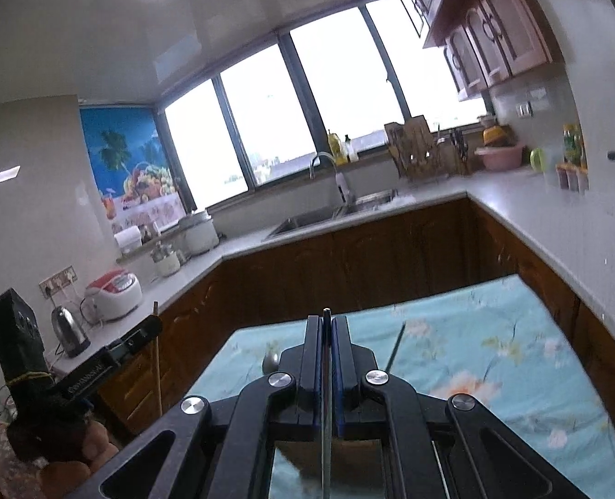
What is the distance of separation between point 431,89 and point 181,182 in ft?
7.36

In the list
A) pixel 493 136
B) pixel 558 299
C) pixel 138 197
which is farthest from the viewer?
pixel 138 197

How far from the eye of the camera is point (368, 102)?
72.14 inches

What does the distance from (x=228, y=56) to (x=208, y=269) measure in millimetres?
1736

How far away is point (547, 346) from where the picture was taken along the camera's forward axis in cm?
31.7

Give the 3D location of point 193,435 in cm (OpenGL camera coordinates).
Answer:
(-2.9, -4.5, -5.4)

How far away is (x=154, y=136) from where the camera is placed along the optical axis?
215.3 centimetres

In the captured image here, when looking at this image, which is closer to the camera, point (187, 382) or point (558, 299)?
point (558, 299)

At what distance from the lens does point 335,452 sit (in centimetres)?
25.5

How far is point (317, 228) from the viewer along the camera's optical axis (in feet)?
4.86

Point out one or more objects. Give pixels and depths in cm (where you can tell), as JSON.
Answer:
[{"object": "steel kettle", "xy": [70, 329]}, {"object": "wide window", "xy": [322, 104]}, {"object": "sink", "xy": [330, 213]}, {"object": "red-and-white rice cooker", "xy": [113, 294], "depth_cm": 111.5}, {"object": "pink basin", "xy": [500, 156], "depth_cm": 129.1}, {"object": "tropical fruit poster", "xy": [127, 156], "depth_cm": 183.6}]

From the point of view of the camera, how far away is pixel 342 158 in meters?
1.84

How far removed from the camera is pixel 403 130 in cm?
152.2

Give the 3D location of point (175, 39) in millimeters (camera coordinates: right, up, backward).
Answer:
(-908, 1395, -1341)

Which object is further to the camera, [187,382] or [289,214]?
[289,214]

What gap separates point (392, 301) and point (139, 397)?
136.4 centimetres

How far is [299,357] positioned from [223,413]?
3.5cm

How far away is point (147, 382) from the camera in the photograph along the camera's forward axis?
98.8 cm
